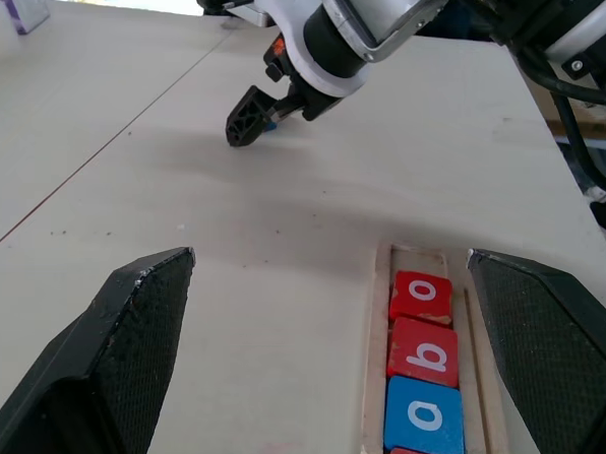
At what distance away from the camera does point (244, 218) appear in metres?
0.260

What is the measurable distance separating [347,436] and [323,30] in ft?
0.716

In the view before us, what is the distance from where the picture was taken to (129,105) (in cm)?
37.2

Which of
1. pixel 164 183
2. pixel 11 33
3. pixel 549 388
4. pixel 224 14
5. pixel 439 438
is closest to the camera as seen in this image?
pixel 549 388

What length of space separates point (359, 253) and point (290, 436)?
11.6 centimetres

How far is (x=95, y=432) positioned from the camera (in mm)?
59

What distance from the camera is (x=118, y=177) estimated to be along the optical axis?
28.6 cm

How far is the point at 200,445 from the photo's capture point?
0.155 m

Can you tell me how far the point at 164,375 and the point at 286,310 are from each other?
5.17 inches

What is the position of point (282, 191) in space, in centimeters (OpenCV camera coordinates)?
(-1.5, -2.5, 28.6)

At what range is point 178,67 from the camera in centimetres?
44.8

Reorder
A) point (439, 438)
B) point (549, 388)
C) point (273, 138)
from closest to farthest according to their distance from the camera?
point (549, 388) → point (439, 438) → point (273, 138)

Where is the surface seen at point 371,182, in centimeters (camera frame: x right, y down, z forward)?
(5.1, -3.3, 30.2)

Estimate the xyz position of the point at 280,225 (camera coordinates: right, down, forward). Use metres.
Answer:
(-0.015, 0.000, 0.258)

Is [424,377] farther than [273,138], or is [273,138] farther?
[273,138]

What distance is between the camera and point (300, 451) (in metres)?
0.157

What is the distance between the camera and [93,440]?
0.192ft

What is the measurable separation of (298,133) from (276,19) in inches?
4.24

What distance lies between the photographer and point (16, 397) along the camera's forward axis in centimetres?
5.4

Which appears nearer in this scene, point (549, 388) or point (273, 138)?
point (549, 388)

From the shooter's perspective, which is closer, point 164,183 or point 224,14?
point 164,183

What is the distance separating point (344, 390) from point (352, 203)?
13.7 cm

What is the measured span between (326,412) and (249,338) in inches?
2.00
